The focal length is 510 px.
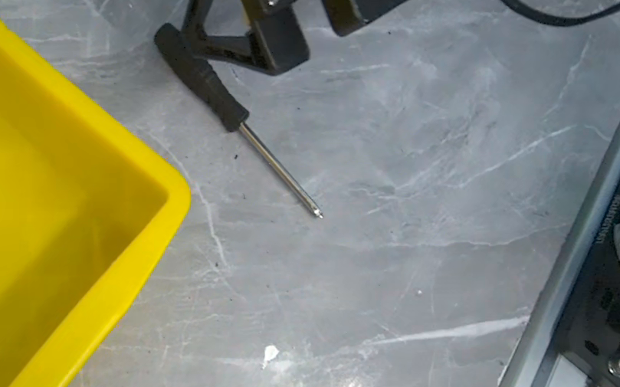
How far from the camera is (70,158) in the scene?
24.5 centimetres

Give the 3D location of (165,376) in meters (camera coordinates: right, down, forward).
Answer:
(-0.075, 0.089, 0.251)

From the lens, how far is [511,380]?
33.6cm

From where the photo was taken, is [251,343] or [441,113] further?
[441,113]

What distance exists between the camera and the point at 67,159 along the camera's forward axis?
24.6cm

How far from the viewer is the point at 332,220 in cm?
32.8

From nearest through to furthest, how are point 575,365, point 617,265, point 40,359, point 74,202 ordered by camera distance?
point 40,359, point 74,202, point 575,365, point 617,265

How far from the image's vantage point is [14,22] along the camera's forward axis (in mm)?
290

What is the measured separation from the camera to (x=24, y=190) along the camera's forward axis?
25.2 cm

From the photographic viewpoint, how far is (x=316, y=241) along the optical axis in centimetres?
31.8

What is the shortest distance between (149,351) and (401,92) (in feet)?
0.784

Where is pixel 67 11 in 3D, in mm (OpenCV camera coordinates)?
(-150, -106, 307)

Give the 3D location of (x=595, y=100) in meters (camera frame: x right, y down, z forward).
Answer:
(0.199, -0.059, 0.457)

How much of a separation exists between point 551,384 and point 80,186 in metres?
0.299

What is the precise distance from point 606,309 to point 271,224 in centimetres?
21.7

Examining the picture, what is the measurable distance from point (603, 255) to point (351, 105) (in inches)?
7.26

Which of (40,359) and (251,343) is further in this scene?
(251,343)

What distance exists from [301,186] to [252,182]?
0.031m

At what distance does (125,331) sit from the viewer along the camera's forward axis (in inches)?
9.88

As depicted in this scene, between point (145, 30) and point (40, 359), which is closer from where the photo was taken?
point (40, 359)

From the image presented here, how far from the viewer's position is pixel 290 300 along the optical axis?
0.297 metres

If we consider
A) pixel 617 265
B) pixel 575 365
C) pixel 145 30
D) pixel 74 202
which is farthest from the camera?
pixel 617 265

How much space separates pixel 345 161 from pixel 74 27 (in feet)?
0.610
